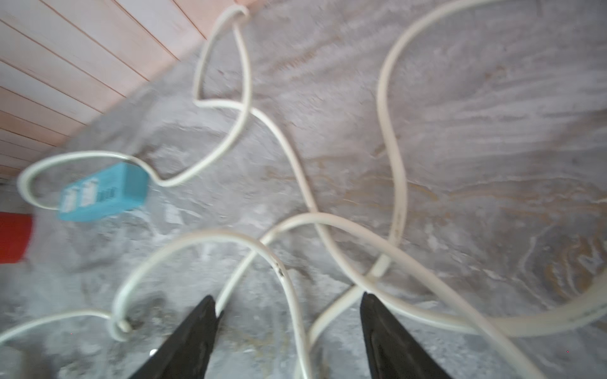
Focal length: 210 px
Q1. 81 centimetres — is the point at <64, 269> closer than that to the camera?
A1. yes

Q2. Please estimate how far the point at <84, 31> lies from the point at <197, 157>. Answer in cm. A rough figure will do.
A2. It's about 27 centimetres.

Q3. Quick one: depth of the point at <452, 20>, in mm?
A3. It's roughly 169 millimetres from the lens.

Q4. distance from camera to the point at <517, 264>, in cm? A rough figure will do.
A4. It's about 12 centimetres away.

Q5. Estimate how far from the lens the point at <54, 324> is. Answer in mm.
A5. Around 320 millimetres.

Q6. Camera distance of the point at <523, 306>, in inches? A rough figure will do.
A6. Depth: 5 inches.

